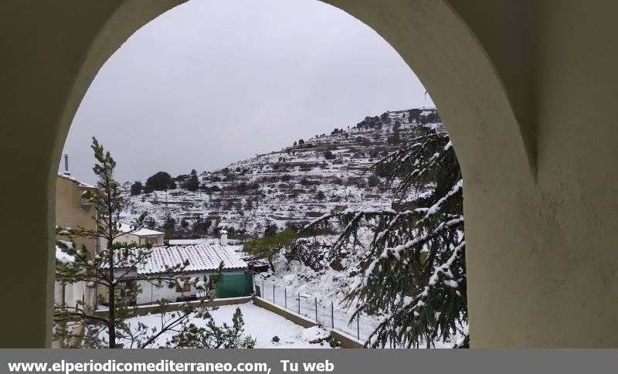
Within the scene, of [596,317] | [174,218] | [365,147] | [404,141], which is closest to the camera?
[596,317]

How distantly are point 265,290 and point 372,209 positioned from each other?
33.1 ft

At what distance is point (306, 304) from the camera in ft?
39.0

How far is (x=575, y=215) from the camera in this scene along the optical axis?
1059 mm

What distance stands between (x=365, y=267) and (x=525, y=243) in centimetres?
237

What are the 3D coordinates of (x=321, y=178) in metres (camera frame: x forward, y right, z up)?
(16.66, 0.52, 0.33)

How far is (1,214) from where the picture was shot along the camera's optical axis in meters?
0.90

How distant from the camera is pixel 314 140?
23.7 m

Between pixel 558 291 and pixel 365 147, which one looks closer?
pixel 558 291

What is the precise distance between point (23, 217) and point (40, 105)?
26 cm

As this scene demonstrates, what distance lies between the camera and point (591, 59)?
1009 millimetres

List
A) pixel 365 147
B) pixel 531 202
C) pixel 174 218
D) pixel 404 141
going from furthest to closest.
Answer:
pixel 365 147, pixel 174 218, pixel 404 141, pixel 531 202

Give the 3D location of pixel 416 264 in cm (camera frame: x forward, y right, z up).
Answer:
(327, 86, -62)

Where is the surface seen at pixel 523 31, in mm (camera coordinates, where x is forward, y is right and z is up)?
(1250, 658, 478)

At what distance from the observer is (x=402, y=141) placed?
184 inches

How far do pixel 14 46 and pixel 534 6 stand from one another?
142 cm

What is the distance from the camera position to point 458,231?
11.6 feet

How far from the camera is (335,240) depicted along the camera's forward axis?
343 cm

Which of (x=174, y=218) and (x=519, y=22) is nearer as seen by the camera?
(x=519, y=22)

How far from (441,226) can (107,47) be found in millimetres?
2796

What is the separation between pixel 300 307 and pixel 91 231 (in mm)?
8816

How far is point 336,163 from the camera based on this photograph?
16875 mm

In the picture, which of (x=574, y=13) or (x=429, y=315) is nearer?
(x=574, y=13)
